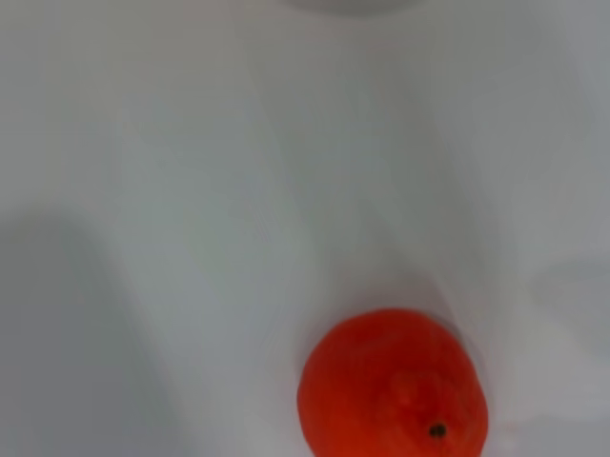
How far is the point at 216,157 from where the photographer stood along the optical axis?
11.64 inches

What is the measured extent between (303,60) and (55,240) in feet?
0.519

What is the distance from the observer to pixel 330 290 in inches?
11.88

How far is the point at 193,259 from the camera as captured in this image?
30.2 cm

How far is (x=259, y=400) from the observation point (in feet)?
1.017

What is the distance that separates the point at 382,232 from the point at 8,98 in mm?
202

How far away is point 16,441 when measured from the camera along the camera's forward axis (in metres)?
0.311

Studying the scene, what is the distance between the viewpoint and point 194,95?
292mm

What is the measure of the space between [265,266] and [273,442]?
0.315 feet

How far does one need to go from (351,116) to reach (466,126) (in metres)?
0.058

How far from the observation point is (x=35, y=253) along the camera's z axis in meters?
0.304

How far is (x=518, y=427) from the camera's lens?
309mm

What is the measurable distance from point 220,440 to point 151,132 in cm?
16.7

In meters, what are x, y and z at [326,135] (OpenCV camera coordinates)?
(0.008, -0.048, 0.293)

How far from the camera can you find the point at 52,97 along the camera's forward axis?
295 millimetres

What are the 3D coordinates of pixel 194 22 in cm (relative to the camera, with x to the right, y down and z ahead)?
(-5.8, -10.3, 28.9)

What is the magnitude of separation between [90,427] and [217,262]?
113 mm

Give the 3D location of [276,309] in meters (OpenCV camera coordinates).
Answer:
(-0.018, 0.042, 0.304)
